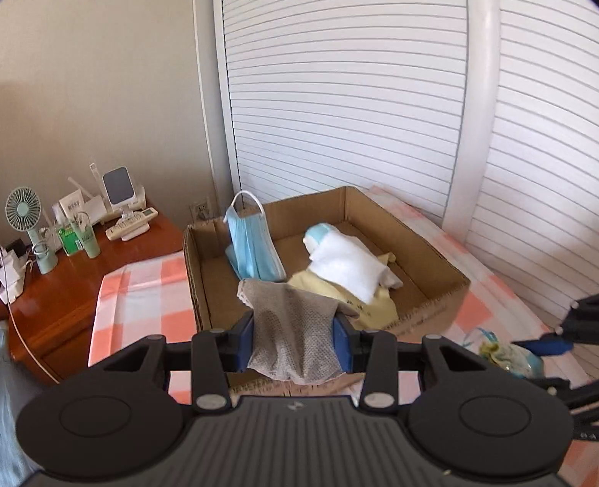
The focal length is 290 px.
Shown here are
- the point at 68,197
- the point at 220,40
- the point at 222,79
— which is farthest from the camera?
the point at 222,79

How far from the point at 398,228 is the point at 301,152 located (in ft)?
1.44

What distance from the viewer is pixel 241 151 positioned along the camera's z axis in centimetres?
89.9

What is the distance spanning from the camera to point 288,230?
424mm

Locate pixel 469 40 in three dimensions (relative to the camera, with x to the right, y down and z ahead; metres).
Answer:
(0.246, -0.294, 0.276)

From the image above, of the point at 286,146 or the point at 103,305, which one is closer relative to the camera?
the point at 103,305

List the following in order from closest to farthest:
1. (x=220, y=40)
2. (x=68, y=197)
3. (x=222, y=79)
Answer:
(x=68, y=197)
(x=220, y=40)
(x=222, y=79)

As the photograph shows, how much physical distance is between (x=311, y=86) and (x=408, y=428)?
2.165ft

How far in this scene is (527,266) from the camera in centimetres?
36.3

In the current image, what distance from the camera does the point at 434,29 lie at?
329mm

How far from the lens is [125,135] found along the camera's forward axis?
689 millimetres

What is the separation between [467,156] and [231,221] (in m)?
0.36

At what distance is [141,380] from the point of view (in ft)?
0.20

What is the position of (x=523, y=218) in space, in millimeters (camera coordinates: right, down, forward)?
(351, -41, 344)

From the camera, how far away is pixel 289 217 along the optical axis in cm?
41.5

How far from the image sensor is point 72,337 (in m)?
0.40

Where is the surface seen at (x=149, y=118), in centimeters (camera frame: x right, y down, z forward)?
(-45.1, -38.1, 72.2)

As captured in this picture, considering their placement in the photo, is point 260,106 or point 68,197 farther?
point 260,106

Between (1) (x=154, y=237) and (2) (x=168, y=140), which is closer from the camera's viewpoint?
(1) (x=154, y=237)

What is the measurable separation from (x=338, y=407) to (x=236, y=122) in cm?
92.1

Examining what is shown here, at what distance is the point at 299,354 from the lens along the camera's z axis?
0.13 m

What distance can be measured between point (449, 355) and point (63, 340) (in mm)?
606

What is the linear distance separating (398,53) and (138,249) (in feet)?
2.08
